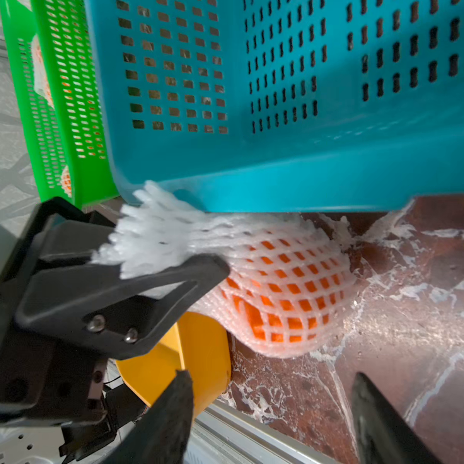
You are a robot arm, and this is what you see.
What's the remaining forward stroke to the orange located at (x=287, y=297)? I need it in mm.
39
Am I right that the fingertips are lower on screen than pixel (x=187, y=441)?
no
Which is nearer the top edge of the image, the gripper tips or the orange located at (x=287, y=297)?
the orange located at (x=287, y=297)
